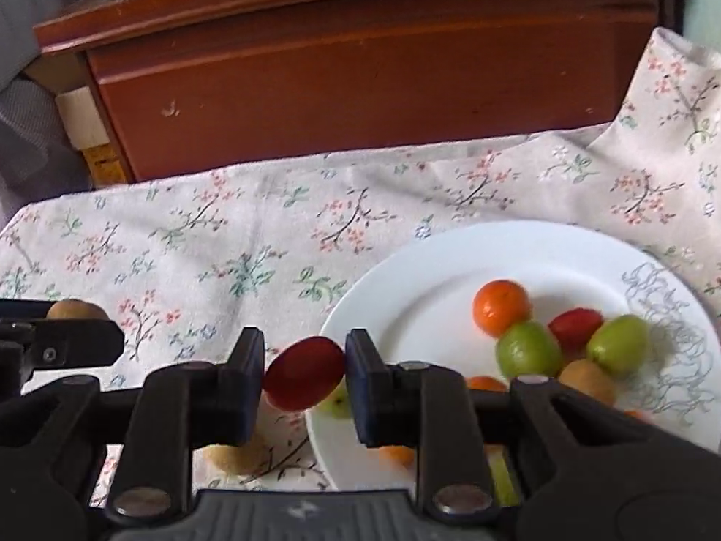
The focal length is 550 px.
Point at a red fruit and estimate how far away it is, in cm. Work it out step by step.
Location: (303, 371)
Edges: (286, 348), (321, 400)
Size in the image = sqrt((321 - 286)^2 + (400 - 348)^2) = 63 px
Physical size ≈ 1.6 cm
Depth = focal length * physical size / size in the image = 550 * 1.6 / 63 = 14.0 cm
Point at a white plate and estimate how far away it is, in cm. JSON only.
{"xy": [426, 285], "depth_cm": 29.5}
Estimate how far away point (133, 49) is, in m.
0.390
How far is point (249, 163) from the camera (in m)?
0.436
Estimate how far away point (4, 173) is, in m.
0.585
